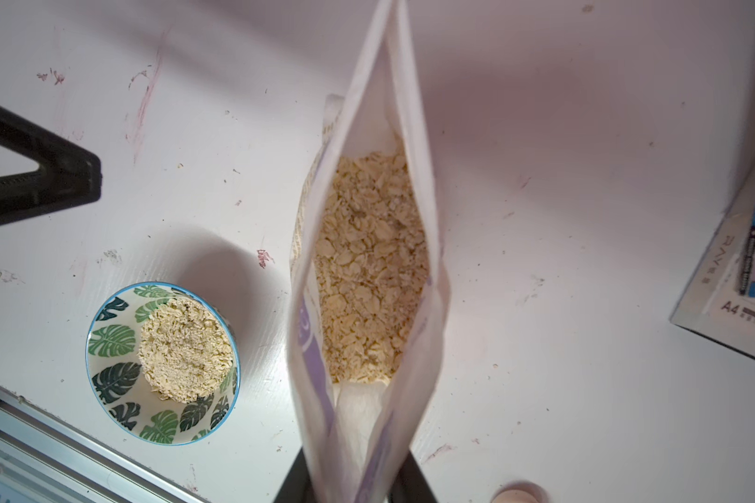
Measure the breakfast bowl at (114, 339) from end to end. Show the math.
Actual span: about 12.2 cm
Edge pixels: (159, 281), (166, 445)
Span in the image = sqrt((166 - 159)^2 + (445 - 281)^2) = 164 px
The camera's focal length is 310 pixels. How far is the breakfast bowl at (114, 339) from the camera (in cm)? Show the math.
Depth = focal length * actual span / span in the image = 310 * 12.2 / 164 = 23.1 cm
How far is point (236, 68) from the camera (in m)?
0.261
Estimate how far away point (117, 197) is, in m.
0.282
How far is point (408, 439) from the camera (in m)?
0.088
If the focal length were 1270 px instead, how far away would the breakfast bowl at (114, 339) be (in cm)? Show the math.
Depth = focal length * actual span / span in the image = 1270 * 12.2 / 164 = 94.5 cm
